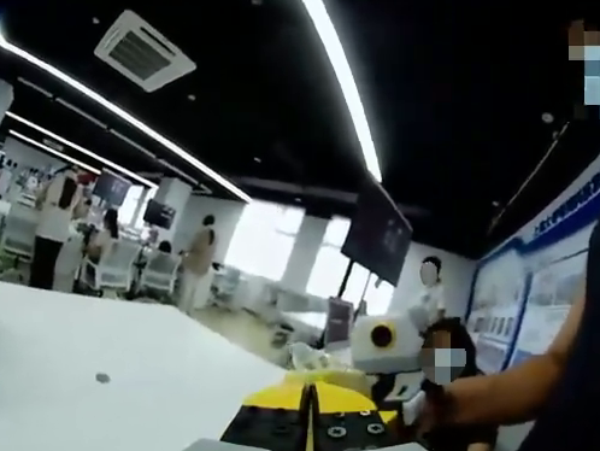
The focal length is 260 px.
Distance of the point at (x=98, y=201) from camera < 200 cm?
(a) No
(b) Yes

a

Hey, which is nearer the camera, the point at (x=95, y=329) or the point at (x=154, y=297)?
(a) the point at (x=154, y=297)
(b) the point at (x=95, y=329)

b

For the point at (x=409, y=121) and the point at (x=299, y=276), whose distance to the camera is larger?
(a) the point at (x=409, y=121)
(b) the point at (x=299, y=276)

b

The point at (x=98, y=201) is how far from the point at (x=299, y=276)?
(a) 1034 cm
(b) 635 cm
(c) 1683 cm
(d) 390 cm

d

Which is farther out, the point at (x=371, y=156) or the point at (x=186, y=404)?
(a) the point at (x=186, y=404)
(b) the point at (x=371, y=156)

b

